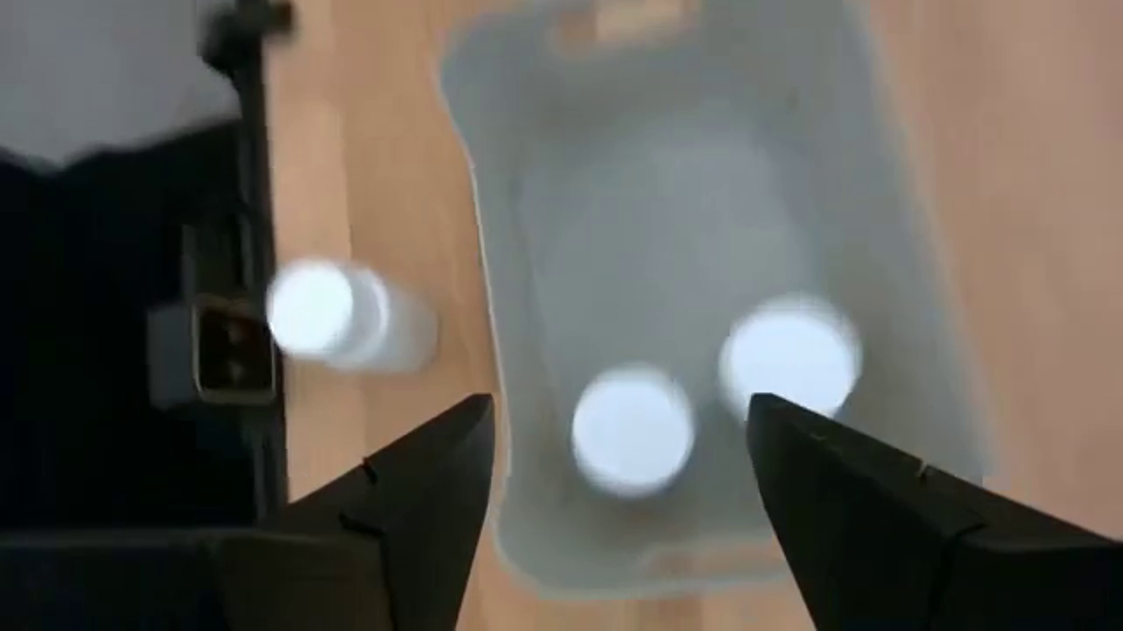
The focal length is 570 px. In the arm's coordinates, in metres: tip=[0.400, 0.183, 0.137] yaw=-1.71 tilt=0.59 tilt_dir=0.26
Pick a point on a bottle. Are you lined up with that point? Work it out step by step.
Bottle: pixel (353, 323)
Spot straight below the gripper: (651, 416)
Gap right in the image ≈ -0.107 m
Gap up in the image ≈ 0.033 m
Image right, in the arm's axes = (cos(yaw), sin(yaw)) = (cos(-1.71), sin(-1.71)) = (-0.139, -0.990)
Image up, in the arm's axes = (-sin(yaw), cos(yaw)) = (0.990, -0.139)
Move = gap right × image right + gap up × image up = -0.107 × (-0.139, -0.990) + 0.033 × (0.990, -0.139) = (0.048, 0.101) m
New position = tip + move = (0.400, 0.183) + (0.048, 0.101) = (0.448, 0.284) m
Length of the move = √(0.048² + 0.101²) = 0.112 m
Lined up (within 0.02 m)? 0.112 ≥ 0.02, so no
